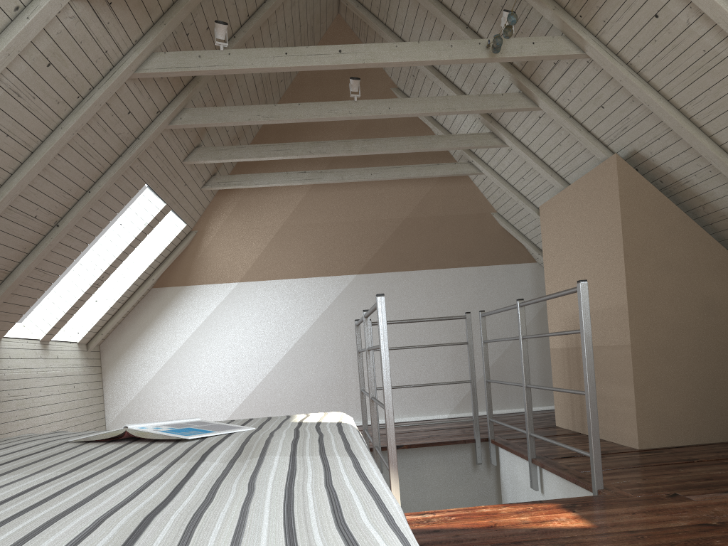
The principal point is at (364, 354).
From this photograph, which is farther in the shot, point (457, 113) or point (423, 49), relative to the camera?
point (457, 113)

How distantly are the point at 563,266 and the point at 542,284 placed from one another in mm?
1475

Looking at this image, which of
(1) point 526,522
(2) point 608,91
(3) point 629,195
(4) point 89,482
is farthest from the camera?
(3) point 629,195

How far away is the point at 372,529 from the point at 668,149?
3142 mm

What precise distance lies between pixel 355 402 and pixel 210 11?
10.6ft

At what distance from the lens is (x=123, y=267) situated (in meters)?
4.76

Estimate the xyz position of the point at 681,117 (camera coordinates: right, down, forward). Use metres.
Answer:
(1.41, -1.05, 2.77)

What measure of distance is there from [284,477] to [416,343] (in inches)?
186

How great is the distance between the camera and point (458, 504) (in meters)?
4.39

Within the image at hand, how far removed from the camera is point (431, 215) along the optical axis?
512 cm

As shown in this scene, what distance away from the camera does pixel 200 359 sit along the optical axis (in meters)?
5.28

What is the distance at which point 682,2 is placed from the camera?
90.8 inches

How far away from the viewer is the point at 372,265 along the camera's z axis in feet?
17.5

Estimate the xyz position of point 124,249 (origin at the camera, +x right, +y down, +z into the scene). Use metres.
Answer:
(-1.59, -0.69, 4.15)

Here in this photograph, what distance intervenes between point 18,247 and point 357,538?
123 inches

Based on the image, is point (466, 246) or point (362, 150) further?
point (466, 246)

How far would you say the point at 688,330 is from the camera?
326 centimetres

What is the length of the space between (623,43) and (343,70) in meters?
2.24

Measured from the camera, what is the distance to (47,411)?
4.15m

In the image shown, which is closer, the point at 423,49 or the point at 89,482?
the point at 89,482

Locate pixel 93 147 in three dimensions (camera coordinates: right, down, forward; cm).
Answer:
(-127, -97, 293)

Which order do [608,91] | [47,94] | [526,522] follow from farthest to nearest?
[608,91] → [47,94] → [526,522]

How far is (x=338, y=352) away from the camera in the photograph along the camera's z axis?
536 cm
